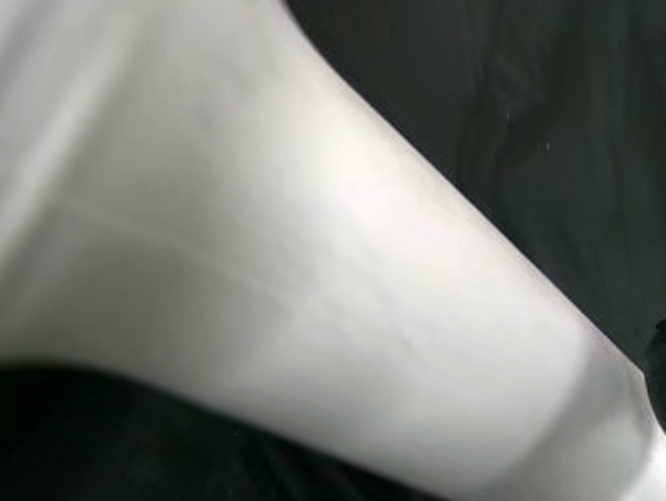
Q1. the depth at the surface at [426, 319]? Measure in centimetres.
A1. 7.2 cm.

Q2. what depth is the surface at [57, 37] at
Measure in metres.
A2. 0.067 m.

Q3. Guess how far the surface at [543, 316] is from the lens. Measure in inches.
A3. 3.3 in.

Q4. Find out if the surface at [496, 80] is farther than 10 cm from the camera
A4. Yes.

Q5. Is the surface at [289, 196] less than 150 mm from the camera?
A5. Yes.

